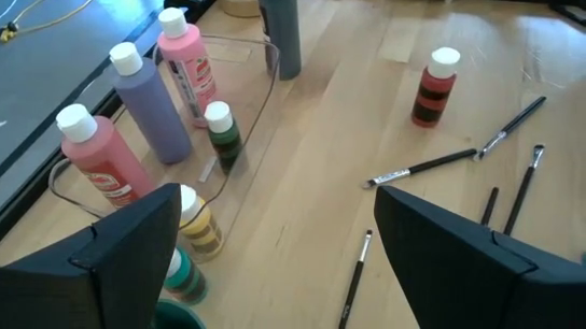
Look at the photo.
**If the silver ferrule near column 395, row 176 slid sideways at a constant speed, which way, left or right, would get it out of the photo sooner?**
right

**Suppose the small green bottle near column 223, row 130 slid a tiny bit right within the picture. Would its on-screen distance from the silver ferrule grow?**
no

